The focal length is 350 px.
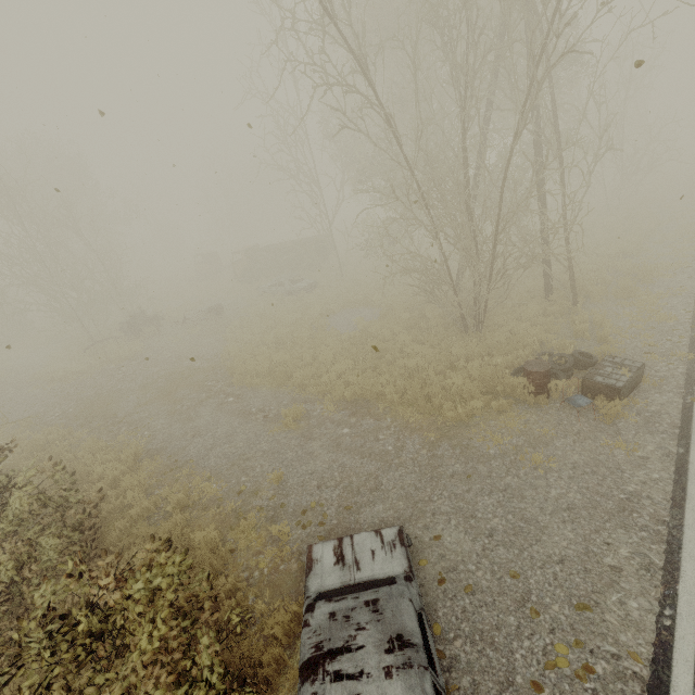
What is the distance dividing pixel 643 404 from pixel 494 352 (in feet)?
12.0

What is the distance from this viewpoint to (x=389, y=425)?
29.9 feet

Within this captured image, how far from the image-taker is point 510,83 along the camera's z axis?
9922mm

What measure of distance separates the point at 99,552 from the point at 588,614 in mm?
8409

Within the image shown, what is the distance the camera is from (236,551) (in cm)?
673

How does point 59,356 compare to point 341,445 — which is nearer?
point 341,445

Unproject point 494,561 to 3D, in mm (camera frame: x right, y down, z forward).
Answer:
(2271, 3310, 5363)

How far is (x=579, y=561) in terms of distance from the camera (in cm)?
511

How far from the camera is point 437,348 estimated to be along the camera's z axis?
38.3 feet

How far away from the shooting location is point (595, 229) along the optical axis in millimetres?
20156

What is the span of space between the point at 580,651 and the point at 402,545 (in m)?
2.36

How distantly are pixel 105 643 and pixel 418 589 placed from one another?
3.81 meters

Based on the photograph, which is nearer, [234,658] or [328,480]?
[234,658]

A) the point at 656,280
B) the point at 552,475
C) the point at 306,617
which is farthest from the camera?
the point at 656,280

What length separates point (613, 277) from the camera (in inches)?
532

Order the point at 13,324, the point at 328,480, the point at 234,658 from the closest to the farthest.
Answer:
the point at 234,658 < the point at 328,480 < the point at 13,324

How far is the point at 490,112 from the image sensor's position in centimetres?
1154

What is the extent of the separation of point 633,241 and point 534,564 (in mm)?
16371

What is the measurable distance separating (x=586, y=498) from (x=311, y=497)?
517cm

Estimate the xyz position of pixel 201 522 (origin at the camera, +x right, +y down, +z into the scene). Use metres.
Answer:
(-3.17, 3.80, 7.54)

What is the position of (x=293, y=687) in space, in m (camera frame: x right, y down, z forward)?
(-0.71, 4.47, 4.56)

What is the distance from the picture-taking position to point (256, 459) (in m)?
9.01

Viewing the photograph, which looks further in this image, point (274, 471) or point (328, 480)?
point (274, 471)
